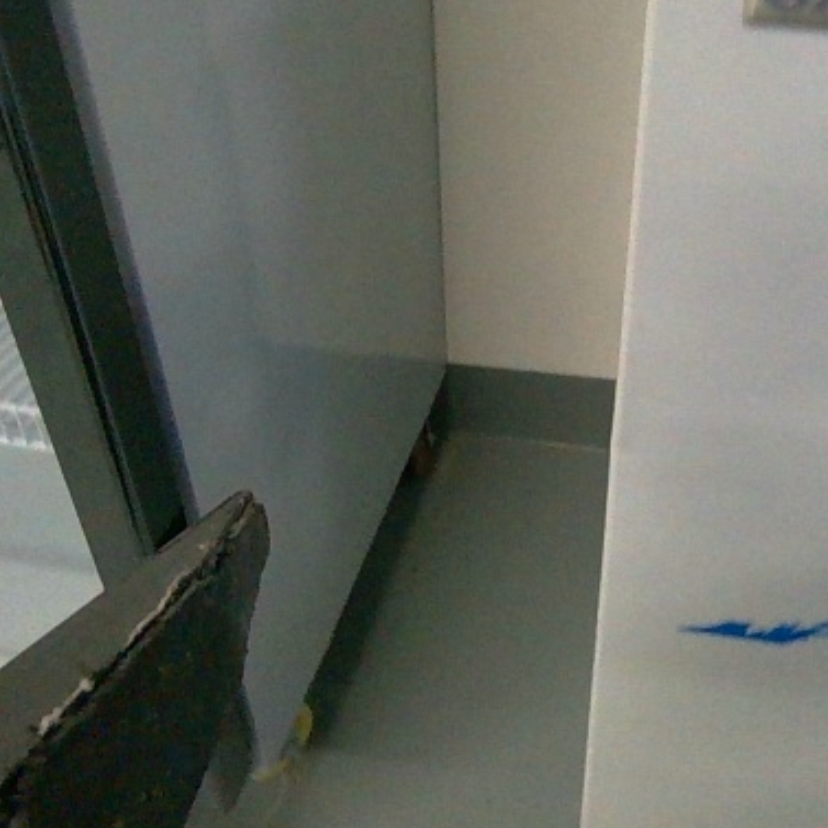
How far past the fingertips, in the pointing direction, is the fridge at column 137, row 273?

Estimated 28.5 centimeters.

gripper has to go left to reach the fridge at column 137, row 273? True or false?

true

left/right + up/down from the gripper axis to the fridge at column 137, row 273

Move the gripper 19.0 centimeters to the left and 10.1 centimeters down.

